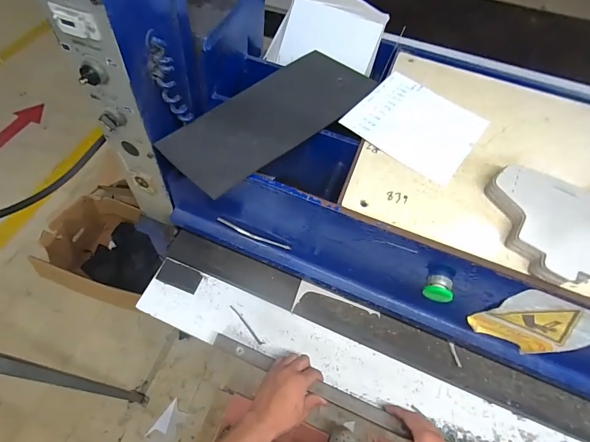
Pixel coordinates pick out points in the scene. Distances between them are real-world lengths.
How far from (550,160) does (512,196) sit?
0.17 metres

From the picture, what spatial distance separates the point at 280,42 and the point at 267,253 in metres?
0.48

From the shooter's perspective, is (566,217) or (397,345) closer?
(566,217)

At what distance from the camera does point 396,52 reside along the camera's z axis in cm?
73.1

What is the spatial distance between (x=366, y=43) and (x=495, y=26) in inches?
49.57

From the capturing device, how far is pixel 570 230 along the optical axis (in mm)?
488

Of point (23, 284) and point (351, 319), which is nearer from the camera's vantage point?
point (351, 319)

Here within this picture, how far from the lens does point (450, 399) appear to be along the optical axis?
0.64 metres

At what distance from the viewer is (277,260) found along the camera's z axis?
0.64 metres

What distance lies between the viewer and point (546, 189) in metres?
0.52

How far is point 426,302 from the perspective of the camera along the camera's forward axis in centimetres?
60.8

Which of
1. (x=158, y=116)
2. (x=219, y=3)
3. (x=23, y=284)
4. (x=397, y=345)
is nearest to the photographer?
(x=158, y=116)

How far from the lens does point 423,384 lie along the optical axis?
2.109 ft

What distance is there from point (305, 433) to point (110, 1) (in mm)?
1483

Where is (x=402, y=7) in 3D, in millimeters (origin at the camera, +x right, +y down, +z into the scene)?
(493, -996, 1621)

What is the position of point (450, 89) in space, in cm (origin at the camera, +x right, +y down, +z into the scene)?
(29.9, -25.6, 68.9)

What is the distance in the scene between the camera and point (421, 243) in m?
0.47

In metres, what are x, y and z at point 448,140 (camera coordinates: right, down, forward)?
(0.254, -0.135, 0.591)

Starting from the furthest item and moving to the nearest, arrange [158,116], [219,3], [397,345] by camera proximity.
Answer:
[397,345] > [219,3] > [158,116]

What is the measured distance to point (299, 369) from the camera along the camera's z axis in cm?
56.0

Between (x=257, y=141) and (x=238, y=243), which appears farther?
(x=238, y=243)

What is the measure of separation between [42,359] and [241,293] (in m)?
1.55

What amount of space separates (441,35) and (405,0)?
23.4cm
